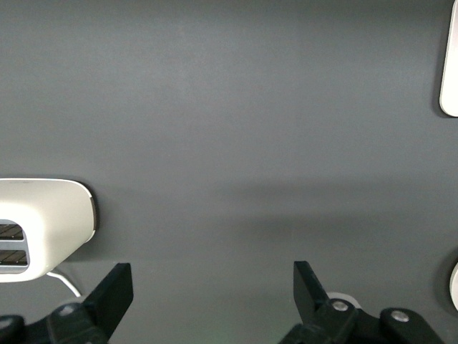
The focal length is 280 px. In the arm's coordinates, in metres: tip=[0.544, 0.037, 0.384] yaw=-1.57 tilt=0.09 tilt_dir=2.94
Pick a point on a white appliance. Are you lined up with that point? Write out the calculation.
White appliance: at (43, 229)
Spot straight below the gripper: (229, 171)
Error right in the picture ≈ -0.277 m
Error up in the picture ≈ -0.058 m
Picture right, in the arm's axes = (cos(yaw), sin(yaw)) = (cos(-1.57), sin(-1.57)) = (0.001, -1.000)
Picture up, in the arm's axes = (-sin(yaw), cos(yaw)) = (1.000, 0.001)
Move = error right × picture right + error up × picture up = -0.277 × (0.001, -1.000) + (-0.058) × (1.000, 0.001) = (-0.058, 0.277) m
Goal = tip + move = (0.544, 0.037) + (-0.058, 0.277) = (0.486, 0.314) m
Distance to move = √((-0.058)² + 0.277²) = 0.283 m
Lined up (within 0.02 m)? 0.283 ≥ 0.02, so no
